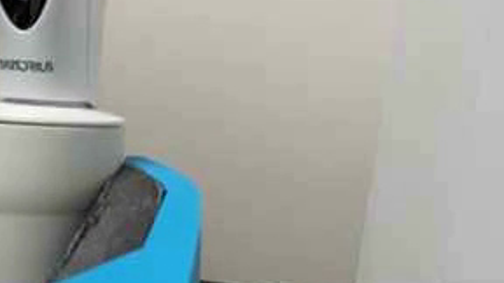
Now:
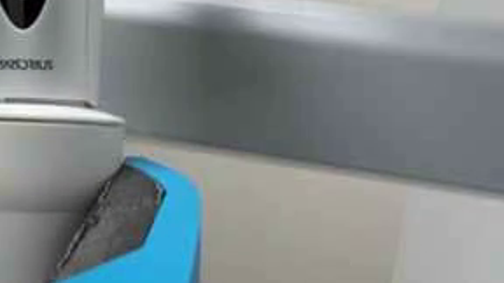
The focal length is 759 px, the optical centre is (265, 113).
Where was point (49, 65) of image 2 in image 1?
moved
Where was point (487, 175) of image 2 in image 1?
out of view
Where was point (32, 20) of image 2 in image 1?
moved
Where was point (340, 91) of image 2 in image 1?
out of view
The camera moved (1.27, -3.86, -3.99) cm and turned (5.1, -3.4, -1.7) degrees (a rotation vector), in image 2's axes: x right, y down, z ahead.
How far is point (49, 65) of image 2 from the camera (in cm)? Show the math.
Match in image 1: it moved, so can't triangulate
Depth by eye ≈ 12.4 cm
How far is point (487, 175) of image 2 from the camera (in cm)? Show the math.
Match in image 1: out of view, so can't triangulate
Depth by eye ≈ 22.0 cm
